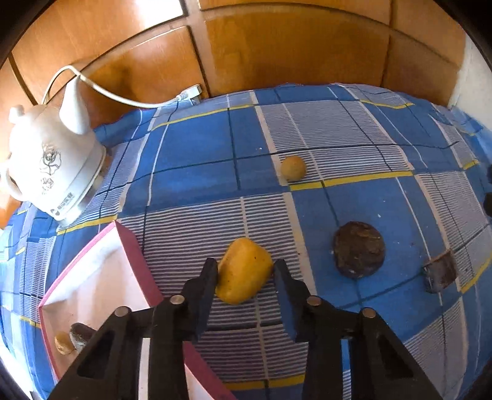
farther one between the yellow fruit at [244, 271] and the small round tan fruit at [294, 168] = small round tan fruit
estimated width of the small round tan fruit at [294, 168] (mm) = 23
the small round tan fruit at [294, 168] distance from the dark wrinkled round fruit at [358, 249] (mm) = 87
